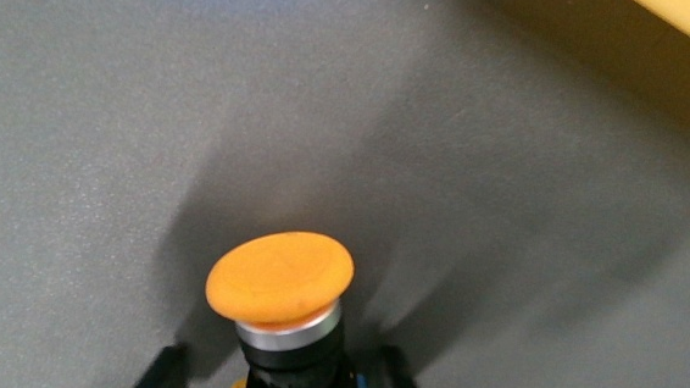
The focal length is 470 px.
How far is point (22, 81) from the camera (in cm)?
12.4
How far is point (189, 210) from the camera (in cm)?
13.5
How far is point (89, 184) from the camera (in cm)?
13.3
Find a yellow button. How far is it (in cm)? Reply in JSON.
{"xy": [279, 278], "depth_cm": 11.9}
